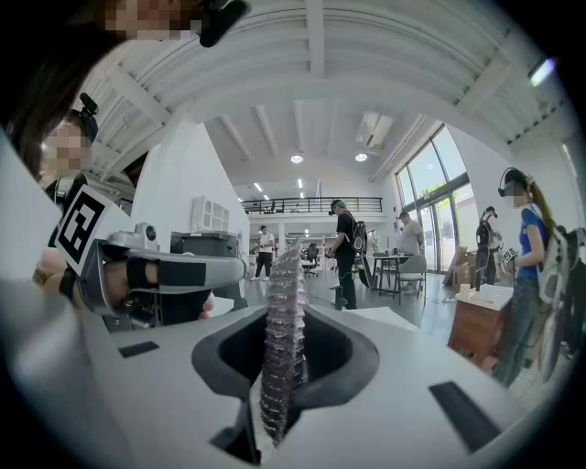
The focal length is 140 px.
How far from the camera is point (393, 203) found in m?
5.317

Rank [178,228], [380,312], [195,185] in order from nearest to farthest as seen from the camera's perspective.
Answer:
[380,312]
[178,228]
[195,185]

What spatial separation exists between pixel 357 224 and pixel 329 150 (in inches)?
227.34

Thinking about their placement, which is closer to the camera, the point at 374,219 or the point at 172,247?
the point at 172,247

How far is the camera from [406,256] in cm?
203.4

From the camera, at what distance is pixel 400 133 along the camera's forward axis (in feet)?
11.336

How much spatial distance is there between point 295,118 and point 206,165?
3.996 meters

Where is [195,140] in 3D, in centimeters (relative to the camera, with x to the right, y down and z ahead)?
(-188.1, -190.3, 207.1)

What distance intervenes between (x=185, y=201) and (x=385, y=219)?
7.550 metres

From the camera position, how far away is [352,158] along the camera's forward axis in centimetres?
605.4

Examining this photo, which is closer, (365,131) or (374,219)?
(365,131)

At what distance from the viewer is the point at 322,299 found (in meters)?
2.283

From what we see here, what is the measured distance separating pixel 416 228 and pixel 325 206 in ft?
15.513

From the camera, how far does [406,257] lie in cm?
202.3

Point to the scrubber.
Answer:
(282,339)

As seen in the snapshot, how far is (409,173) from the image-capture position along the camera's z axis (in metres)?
4.264

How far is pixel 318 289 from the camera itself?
295.1 cm

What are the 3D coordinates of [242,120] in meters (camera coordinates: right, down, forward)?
(-1.866, -4.485, 4.214)
